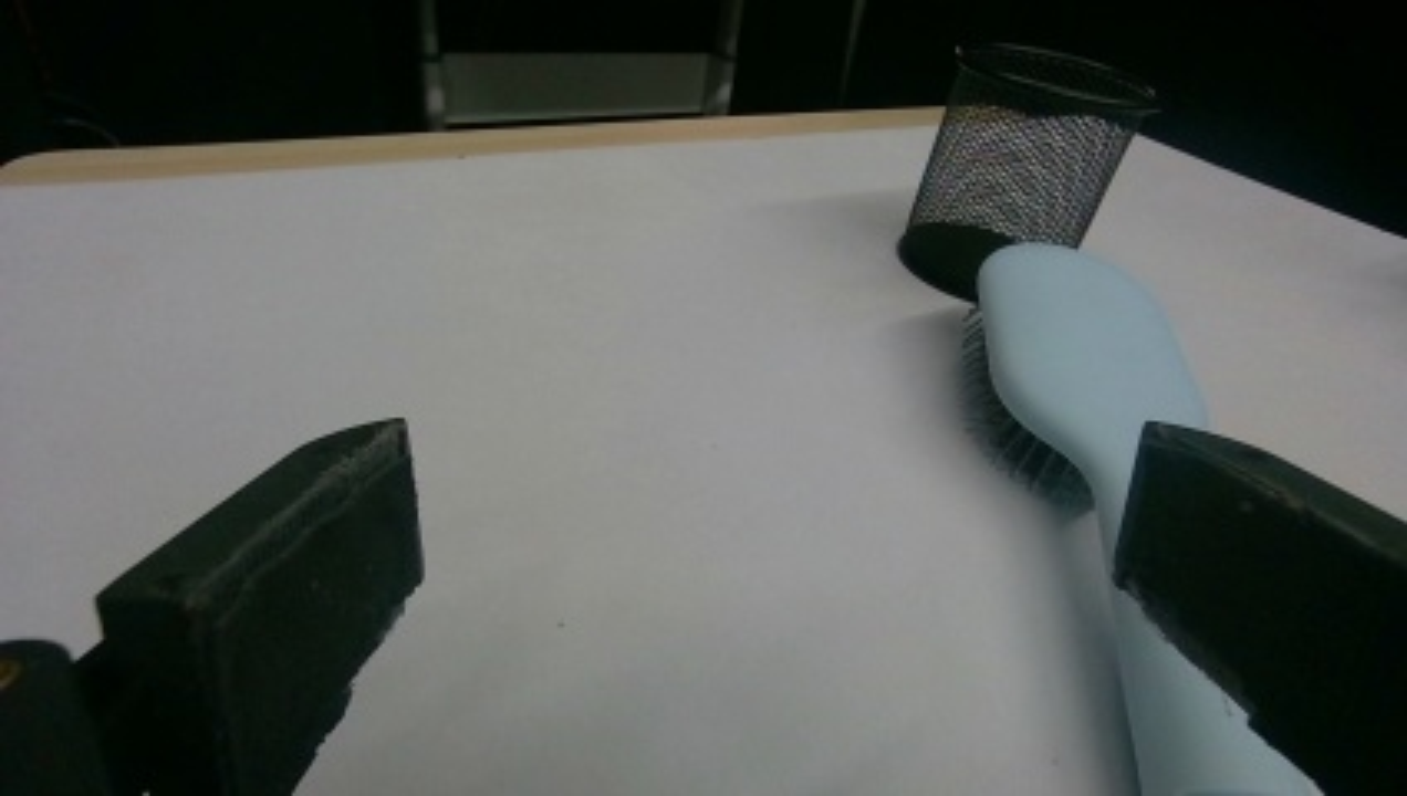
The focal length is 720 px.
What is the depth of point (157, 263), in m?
0.269
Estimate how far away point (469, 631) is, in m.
0.173
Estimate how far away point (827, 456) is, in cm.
24.4
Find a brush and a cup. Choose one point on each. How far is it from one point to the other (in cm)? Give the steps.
Brush: pixel (1076, 353), depth: about 24.0 cm
Cup: pixel (1046, 111), depth: about 29.2 cm
Offset across the image: about 10.3 cm
Depth offset = 29.2 - 24.0 = 5.2 cm
Total distance = sqrt(offset across the image^2 + depth offset^2) = sqrt(10.3^2 + 5.2^2) = 11.5 cm
